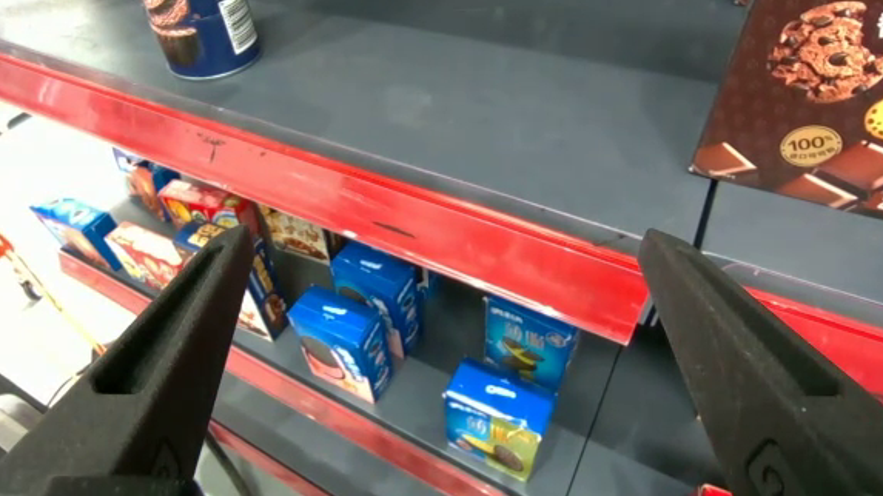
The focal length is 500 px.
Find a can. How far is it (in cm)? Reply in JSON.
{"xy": [202, 25], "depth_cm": 32.2}
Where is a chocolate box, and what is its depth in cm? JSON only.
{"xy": [805, 140], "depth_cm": 20.5}
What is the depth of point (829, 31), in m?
0.178
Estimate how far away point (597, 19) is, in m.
0.370
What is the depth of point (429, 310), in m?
0.712
